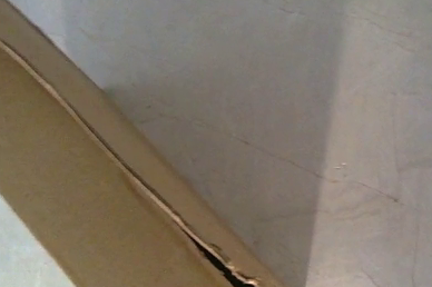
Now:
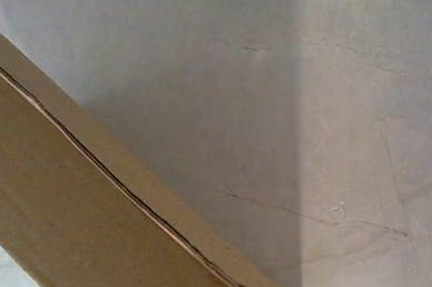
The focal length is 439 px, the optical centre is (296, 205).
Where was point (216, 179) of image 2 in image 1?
[232, 125]
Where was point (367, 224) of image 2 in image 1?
[363, 186]
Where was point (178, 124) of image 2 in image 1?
[207, 68]
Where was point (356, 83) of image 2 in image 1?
[376, 57]
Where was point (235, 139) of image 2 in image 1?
[257, 91]
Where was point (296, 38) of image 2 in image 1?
[330, 7]
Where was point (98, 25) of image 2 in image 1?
out of view
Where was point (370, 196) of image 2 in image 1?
[370, 161]
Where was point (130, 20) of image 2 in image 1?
out of view
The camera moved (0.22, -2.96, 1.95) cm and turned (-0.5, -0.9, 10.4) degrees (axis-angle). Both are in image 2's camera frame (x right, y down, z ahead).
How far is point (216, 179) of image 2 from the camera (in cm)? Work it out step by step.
Same point in image 1: (232, 125)
Lens distortion: small
With the camera's turn undone = (232, 125) rotated by (0.5, 0.9, -10.4) degrees = (225, 133)
Parallax in y = 133 - 179 = -46 px
Pixels from centre = 133 - 205 = -72 px
Depth = (focal length · move down - pixels from centre · move ahead) / parallax = (439 · (-2.96) - (-72) · 1.95) / (-46) = (-1299.44 - (-140.4)) / (-46) = -1159.04 / (-46) = 25.2 cm
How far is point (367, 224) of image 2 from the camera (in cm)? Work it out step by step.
Same point in image 1: (363, 186)
Lens distortion: small
With the camera's turn undone = (363, 186) rotated by (0.5, 0.9, -10.4) degrees = (365, 170)
Parallax in y = 170 - 224 = -54 px
Pixels from centre = 170 - 205 = -35 px
Depth = (focal length · move down - pixels from centre · move ahead) / parallax = (439 · (-2.96) - (-35) · 1.95) / (-54) = (-1299.44 - (-68.25)) / (-54) = -1231.19 / (-54) = 22.8 cm
